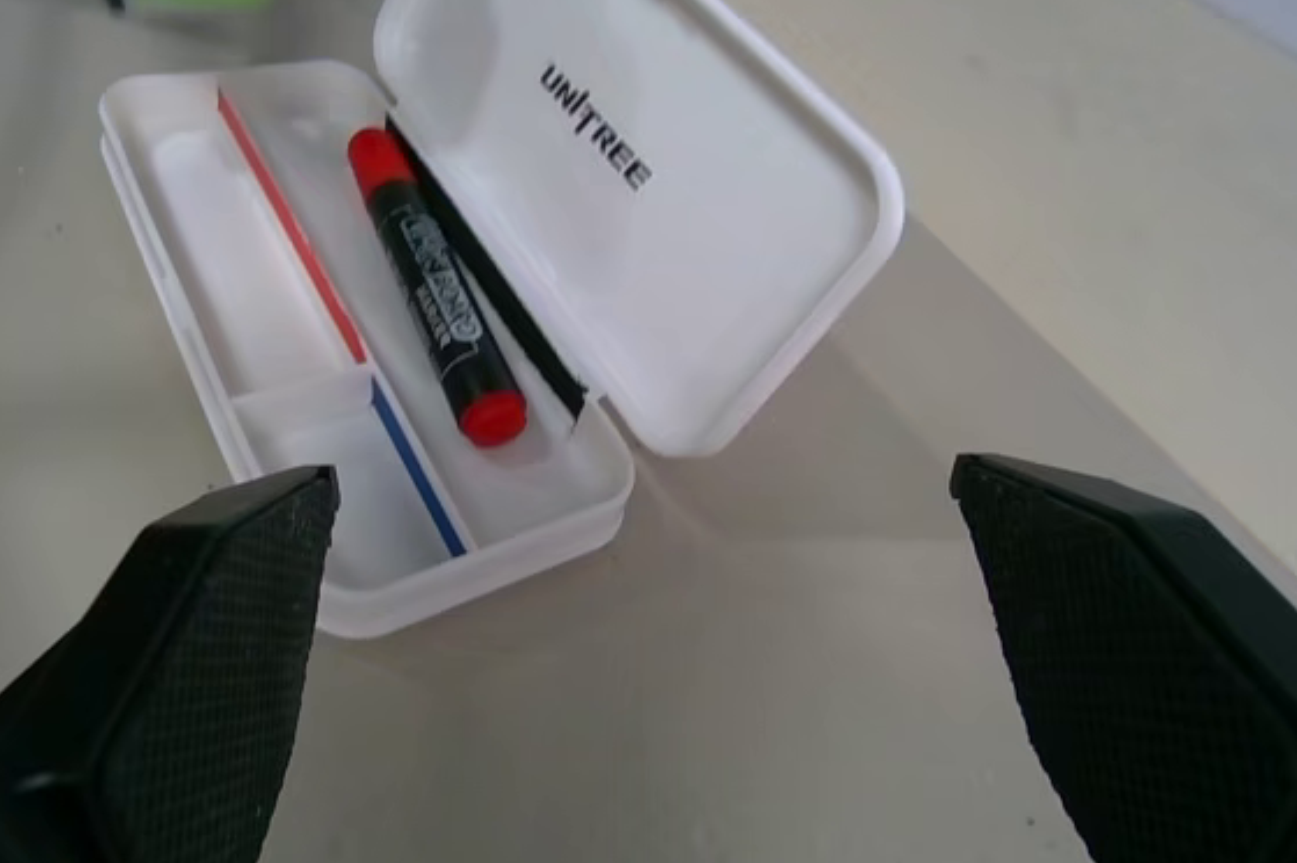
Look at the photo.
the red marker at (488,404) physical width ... 17 mm
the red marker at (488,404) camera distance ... 228 mm
